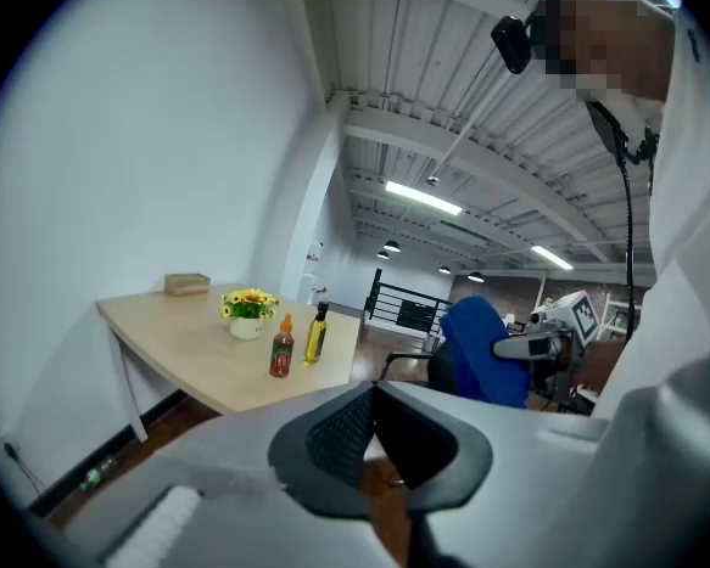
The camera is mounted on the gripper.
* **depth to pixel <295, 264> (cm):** 184.5
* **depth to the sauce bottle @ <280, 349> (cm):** 45.5
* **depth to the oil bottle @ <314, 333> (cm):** 57.4
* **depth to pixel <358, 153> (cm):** 271.6
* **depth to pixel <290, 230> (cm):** 160.1
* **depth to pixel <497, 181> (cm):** 170.4
